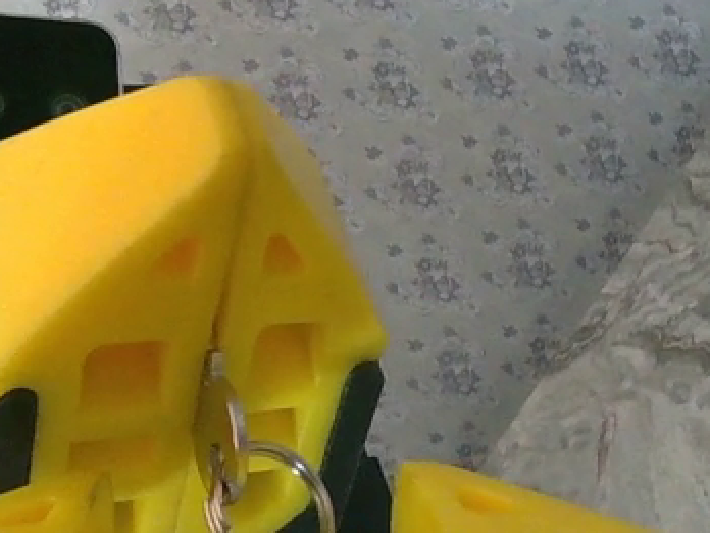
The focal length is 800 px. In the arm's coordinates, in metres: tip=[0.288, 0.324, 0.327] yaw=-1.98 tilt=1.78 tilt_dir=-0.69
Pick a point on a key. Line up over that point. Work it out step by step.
Key: at (213, 423)
Going straight down, the gripper lands at: (254, 504)
Offset right in the image ≈ 0.004 m
Offset up in the image ≈ 0.001 m
Image right, in the arm's axes = (cos(yaw), sin(yaw)) = (cos(-1.98), sin(-1.98)) = (-0.398, -0.917)
Image up, in the arm's axes = (-sin(yaw), cos(yaw)) = (0.917, -0.398)
Move = offset right × image right + offset up × image up = 0.004 × (-0.398, -0.917) + 0.001 × (0.917, -0.398) = (-0.001, -0.004) m
New position = tip + move = (0.288, 0.324) + (-0.001, -0.004) = (0.287, 0.320) m
Length of the move = √((-0.001)² + (-0.004)²) = 0.004 m
Lined up to begin with (within 0.02 m)? 0.004 < 0.02, so yes
